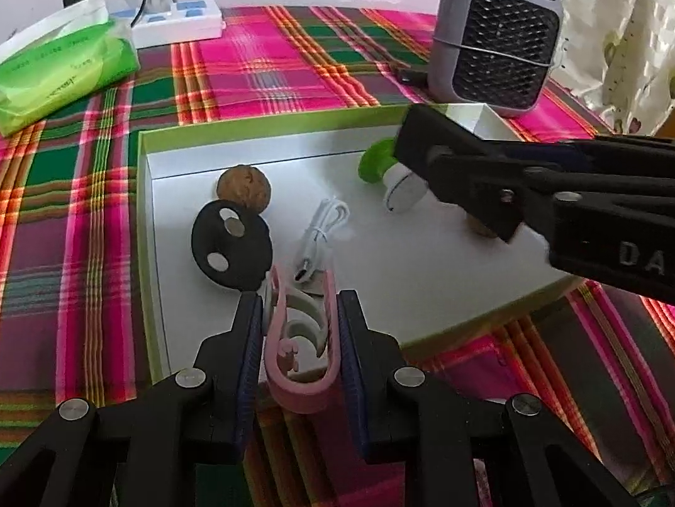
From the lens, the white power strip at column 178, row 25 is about 35.9 centimeters away.
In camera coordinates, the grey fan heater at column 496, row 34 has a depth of 26.0 centimeters.
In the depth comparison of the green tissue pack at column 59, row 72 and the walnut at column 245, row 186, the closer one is the walnut.
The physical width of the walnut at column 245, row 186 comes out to 2.8 centimeters.
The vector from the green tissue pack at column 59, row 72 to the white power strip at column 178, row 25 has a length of 14.7 centimeters.
